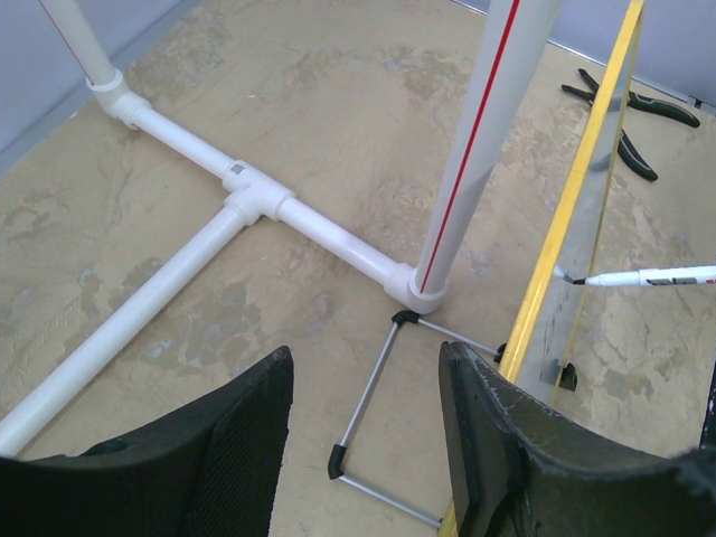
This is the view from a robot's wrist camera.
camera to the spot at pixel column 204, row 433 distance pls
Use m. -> ~0.084 meters.
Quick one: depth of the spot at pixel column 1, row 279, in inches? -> ~17.7 inches.
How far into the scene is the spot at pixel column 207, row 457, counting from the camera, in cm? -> ~8.3 centimeters.
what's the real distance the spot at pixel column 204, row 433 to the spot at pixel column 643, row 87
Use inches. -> ~27.3 inches.
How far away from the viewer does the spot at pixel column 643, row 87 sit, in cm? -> ~59.0 centimeters.
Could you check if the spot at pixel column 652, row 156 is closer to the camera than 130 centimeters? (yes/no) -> Yes.
